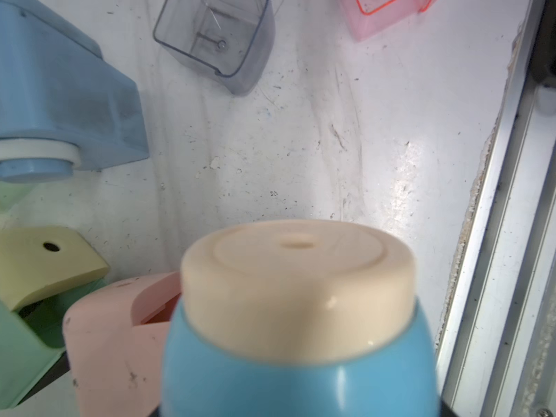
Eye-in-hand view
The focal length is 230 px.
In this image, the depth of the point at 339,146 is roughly 16.1 cm.
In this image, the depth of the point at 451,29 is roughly 15.1 cm.
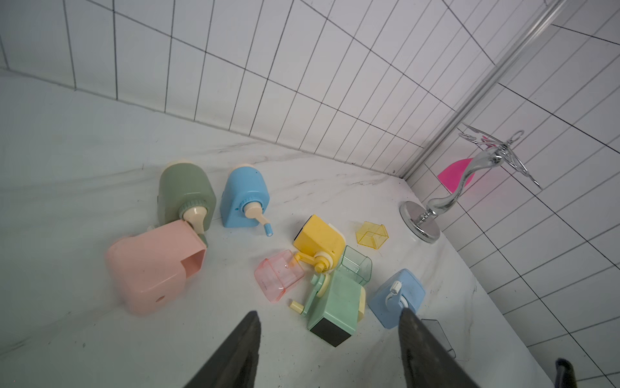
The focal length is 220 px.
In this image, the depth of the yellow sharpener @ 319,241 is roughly 37.1 cm.
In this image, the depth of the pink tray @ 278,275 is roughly 31.5 cm.
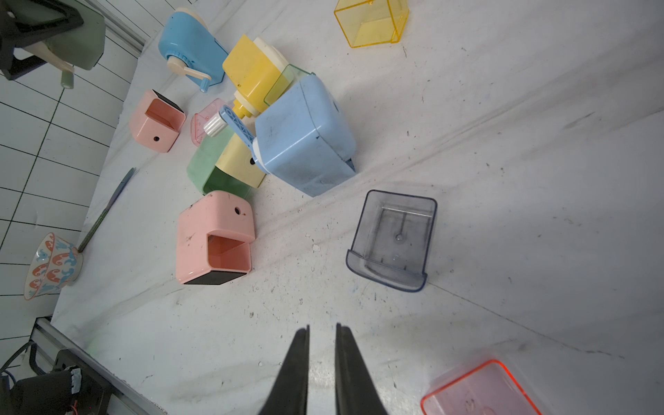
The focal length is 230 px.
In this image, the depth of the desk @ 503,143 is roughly 16.9 cm.
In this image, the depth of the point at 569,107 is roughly 15.5 cm.
